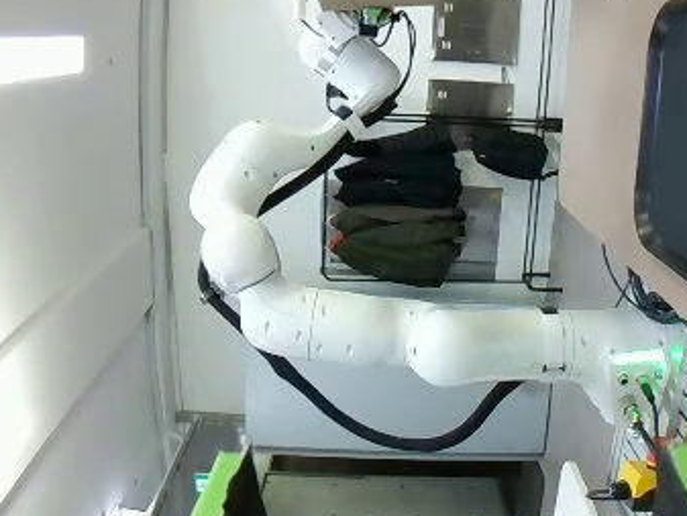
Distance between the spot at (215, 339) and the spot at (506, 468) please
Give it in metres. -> Around 2.350 m.
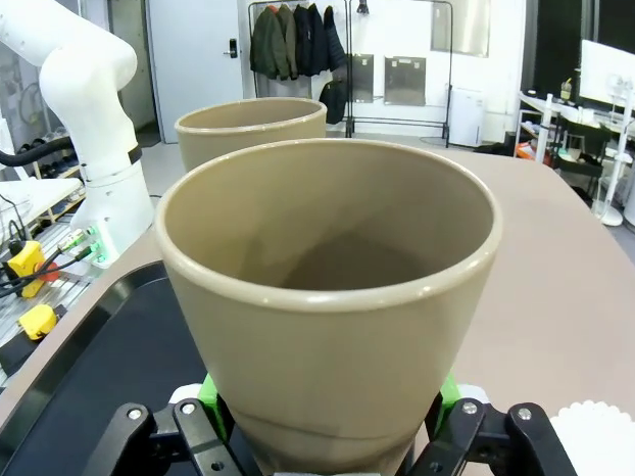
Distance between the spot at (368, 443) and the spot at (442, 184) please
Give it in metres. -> Around 0.077 m.
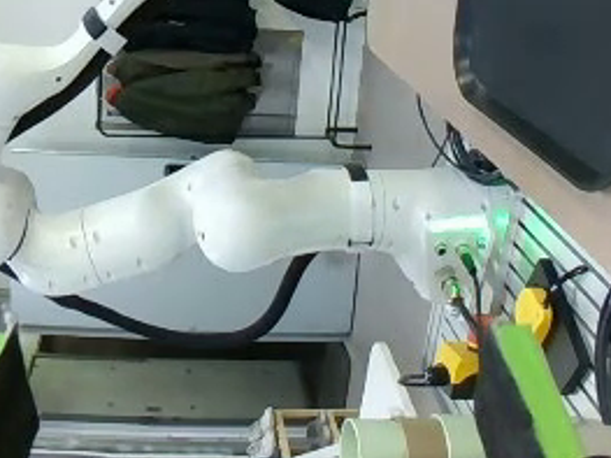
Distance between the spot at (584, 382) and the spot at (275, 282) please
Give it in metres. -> Around 3.770 m.
